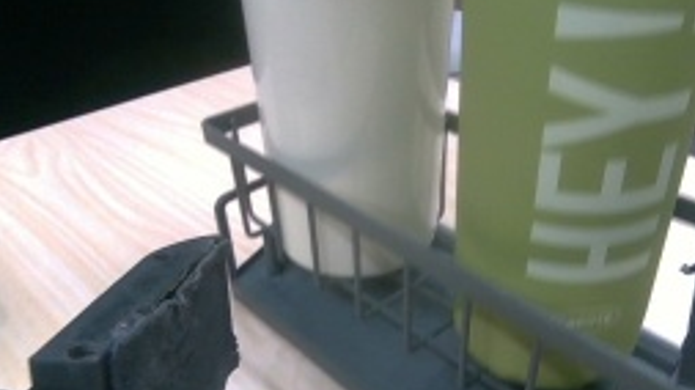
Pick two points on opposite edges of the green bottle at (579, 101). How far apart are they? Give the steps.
True size ≈ 6.4 cm
Opposite edges: (461, 76), (693, 125)
Apparent size = √((693 − 461)² + (125 − 76)²) = 237 px
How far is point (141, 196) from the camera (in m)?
0.41
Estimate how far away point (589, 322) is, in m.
0.19
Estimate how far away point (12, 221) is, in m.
0.39
